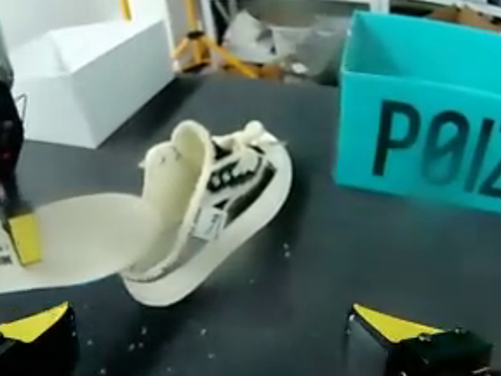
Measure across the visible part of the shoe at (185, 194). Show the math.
Real span ≈ 13.6 cm
Edge pixels: (148, 154), (235, 249)
Span in pixels = √((235 − 148)² + (249 − 154)²) = 129 px
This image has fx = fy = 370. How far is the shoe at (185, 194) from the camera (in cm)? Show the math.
Depth = focal length × real span / span in pixels = 370 × 13.6 / 129 = 39.0 cm
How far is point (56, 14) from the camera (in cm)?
168.4
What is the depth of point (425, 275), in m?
0.329
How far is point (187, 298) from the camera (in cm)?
35.5
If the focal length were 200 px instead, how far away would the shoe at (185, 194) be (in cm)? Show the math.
Depth = focal length × real span / span in pixels = 200 × 13.6 / 129 = 21.1 cm
